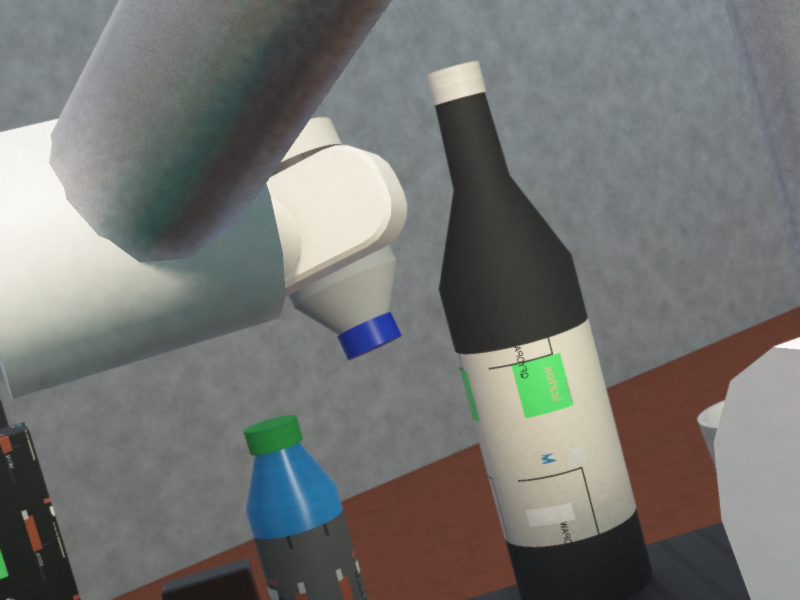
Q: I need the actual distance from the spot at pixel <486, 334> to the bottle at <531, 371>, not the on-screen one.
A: Approx. 3.1 cm.
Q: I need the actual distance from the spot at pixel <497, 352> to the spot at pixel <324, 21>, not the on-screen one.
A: Approx. 36.7 cm.
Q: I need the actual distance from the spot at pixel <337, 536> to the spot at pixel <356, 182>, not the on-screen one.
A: Approx. 23.4 cm.
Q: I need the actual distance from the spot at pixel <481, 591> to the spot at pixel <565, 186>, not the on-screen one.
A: Approx. 181.1 cm.
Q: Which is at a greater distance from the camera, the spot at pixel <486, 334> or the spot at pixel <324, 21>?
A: The spot at pixel <486, 334>.
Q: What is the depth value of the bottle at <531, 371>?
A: Approx. 66.0 cm.
